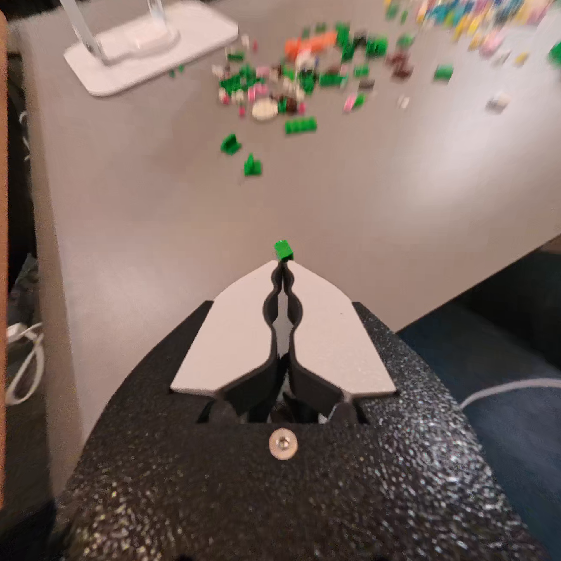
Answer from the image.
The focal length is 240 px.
nearer to lens (point (26, 148) / point (530, 233)) ... Point (530, 233).
nearer to lens (point (534, 203) / point (529, 305)) ... Point (534, 203).
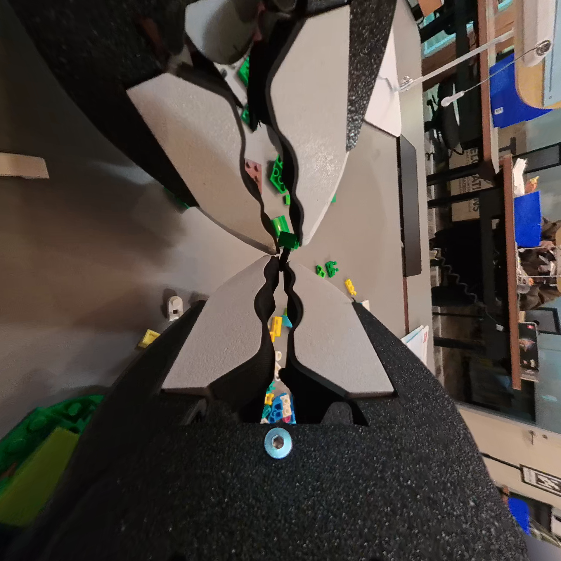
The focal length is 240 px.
nearer to lens (point (61, 360) / point (522, 298)) ... Point (61, 360).
nearer to lens (point (450, 525) / point (540, 474)) ... Point (450, 525).
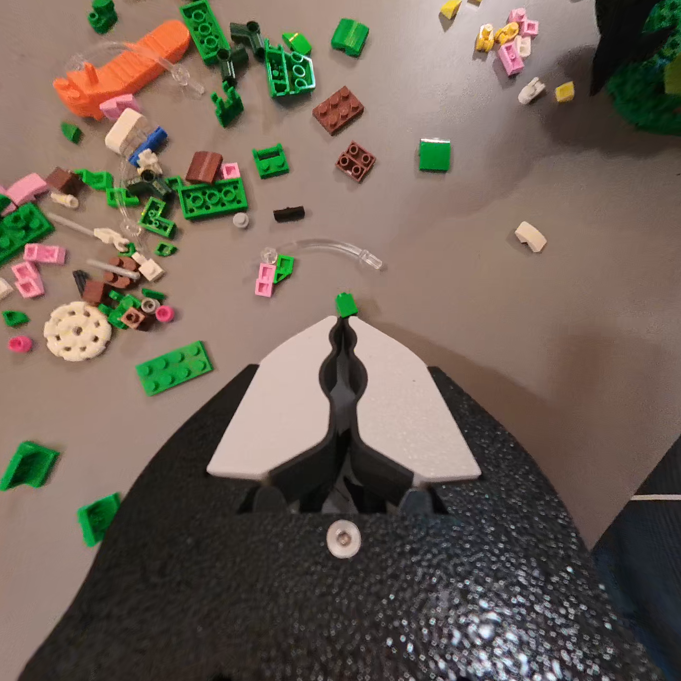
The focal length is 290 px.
nearer to lens (point (15, 553) / point (88, 39)) ... Point (15, 553).
